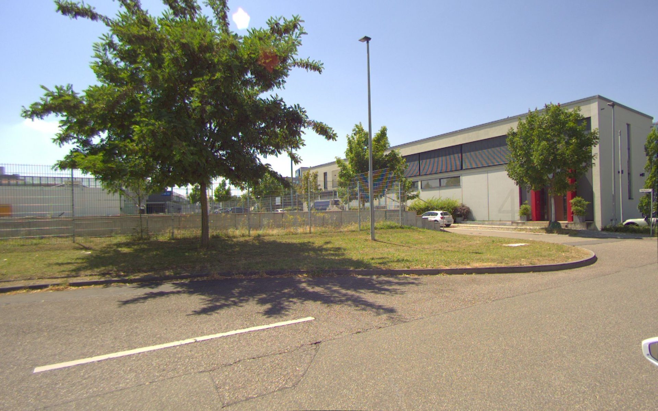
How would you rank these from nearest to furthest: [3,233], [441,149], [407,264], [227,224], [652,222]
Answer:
[407,264]
[3,233]
[227,224]
[652,222]
[441,149]

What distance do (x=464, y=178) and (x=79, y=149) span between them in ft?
108

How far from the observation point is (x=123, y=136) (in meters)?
8.48

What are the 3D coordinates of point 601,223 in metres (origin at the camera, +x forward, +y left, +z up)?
(23.37, -18.67, -1.01)

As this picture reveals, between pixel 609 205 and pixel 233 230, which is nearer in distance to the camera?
pixel 233 230

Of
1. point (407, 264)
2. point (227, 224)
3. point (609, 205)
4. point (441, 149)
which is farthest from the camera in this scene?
point (441, 149)

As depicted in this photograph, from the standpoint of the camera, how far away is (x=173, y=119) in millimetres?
7313

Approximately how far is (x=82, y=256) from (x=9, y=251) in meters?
1.75

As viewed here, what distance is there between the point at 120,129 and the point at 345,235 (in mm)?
7735

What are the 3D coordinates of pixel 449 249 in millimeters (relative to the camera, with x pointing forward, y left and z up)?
(10553, -3691, -1235)

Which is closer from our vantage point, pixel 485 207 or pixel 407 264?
pixel 407 264

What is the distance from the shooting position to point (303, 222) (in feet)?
48.3

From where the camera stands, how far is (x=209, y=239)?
32.8 ft

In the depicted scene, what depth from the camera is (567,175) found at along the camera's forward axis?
23.6m

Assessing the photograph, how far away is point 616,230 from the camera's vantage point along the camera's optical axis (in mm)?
21568

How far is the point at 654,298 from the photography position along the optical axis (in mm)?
5804

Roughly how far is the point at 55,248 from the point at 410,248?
30.7ft

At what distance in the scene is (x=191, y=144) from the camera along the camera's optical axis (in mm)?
8214

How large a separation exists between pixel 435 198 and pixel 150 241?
30.9 metres

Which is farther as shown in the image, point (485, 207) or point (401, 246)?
point (485, 207)

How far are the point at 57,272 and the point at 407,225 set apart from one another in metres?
13.2

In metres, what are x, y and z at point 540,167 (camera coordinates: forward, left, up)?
(22.54, -14.00, 2.56)

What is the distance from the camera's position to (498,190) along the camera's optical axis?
3148 cm
